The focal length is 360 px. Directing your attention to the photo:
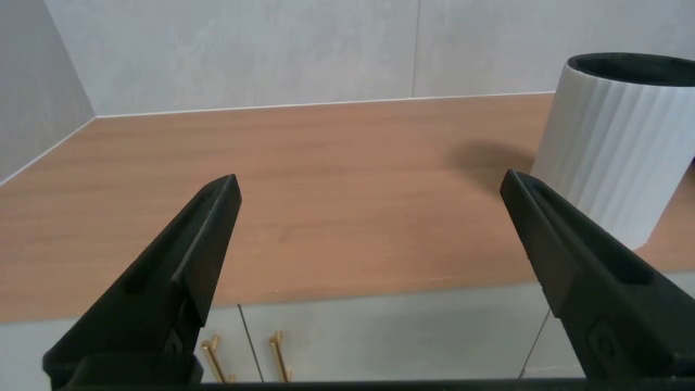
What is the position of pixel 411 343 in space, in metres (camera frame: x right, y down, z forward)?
(0.086, 0.185, 0.458)

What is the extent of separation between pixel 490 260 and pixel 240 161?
44.5 cm

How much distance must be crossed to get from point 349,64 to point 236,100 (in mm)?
282

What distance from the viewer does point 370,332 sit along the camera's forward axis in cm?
43.3

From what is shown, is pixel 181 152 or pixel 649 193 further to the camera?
pixel 181 152

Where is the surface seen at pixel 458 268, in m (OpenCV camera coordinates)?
(0.131, 0.077, 0.406)

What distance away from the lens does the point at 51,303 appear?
0.39 meters

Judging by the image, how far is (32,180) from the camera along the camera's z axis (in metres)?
0.61

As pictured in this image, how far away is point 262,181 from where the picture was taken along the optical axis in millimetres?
573

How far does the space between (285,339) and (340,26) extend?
653 millimetres

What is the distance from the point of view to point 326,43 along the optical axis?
0.79 metres

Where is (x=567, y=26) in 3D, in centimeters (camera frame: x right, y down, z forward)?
(52.1, -41.0, 81.2)

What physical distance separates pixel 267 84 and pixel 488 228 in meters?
0.61

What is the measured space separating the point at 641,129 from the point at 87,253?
0.64 meters

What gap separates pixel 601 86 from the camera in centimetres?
33.5

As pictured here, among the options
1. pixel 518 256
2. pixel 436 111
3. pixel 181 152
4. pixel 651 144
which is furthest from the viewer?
pixel 436 111

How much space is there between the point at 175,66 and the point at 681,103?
0.86 m

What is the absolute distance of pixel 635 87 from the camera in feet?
1.03

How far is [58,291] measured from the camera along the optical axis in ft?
1.31

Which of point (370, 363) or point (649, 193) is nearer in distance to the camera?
point (649, 193)

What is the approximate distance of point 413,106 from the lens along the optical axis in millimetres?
829

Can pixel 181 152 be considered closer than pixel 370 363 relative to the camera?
No

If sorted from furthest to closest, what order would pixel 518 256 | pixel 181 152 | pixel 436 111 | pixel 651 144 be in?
pixel 436 111 → pixel 181 152 → pixel 518 256 → pixel 651 144
